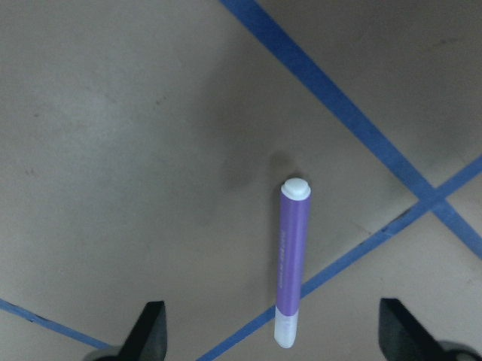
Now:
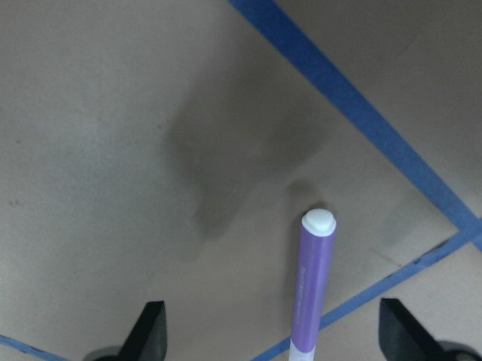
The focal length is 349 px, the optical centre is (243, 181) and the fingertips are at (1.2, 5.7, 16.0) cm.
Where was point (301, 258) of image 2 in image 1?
[281, 222]
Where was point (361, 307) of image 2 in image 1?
[338, 275]
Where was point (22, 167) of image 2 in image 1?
[39, 138]
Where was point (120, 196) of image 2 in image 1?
[123, 166]
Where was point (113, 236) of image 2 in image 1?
[116, 204]
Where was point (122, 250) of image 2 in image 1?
[124, 217]
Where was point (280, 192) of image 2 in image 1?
[262, 163]
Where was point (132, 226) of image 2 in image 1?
[134, 195]
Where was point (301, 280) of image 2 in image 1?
[282, 244]
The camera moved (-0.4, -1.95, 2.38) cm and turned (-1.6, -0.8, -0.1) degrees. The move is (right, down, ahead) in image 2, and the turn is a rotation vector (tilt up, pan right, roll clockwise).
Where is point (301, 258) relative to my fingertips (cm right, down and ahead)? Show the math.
In image 1: (281, 222)
Lens distortion: small
With the camera's turn undone = (281, 222) rotated by (1.6, 0.8, 0.1) degrees = (286, 212)
Disparity in y = 212 - 258 = -46 px
Pixels from centre = 212 - 181 = 31 px
Depth = (focal length * move down - pixels from centre * move ahead) / disparity = (349 * (-1.95) - 31 * 2.38) / (-46) = (-680.55 - 73.78) / (-46) = -754.33 / (-46) = 16.4 cm
Right of the camera = (x - centre x) * depth / focal length = (301 - 243) * 16.4 / 349 = 2.7 cm
Down from the camera = (y - centre y) * depth / focal length = (258 - 181) * 16.4 / 349 = 3.6 cm
Offset = (right, down, depth) - fingertips = (2.7, 3.6, 16.4) - (1.2, 5.7, 16.0) = (1.5, -2.1, 0.4) cm
Between the fingers? no
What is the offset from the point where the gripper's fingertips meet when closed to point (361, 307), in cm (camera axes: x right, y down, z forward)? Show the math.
In image 1: (338, 275)
Lens distortion: small
With the camera's turn undone = (338, 275) rotated by (1.6, 0.8, 0.1) degrees = (342, 265)
Disparity in y = 265 - 307 = -42 px
Pixels from centre = 265 - 181 = 84 px
Depth = (focal length * move down - pixels from centre * move ahead) / disparity = (349 * (-1.95) - 84 * 2.38) / (-42) = (-680.55 - 199.92) / (-42) = -880.47 / (-42) = 21.0 cm
Right of the camera = (x - centre x) * depth / focal length = (361 - 243) * 21.0 / 349 = 7.1 cm
Down from the camera = (y - centre y) * depth / focal length = (307 - 181) * 21.0 / 349 = 7.6 cm
Offset = (right, down, depth) - fingertips = (7.1, 7.6, 21.0) - (1.2, 5.7, 16.0) = (5.9, 1.9, 5.0) cm
Between the fingers? no
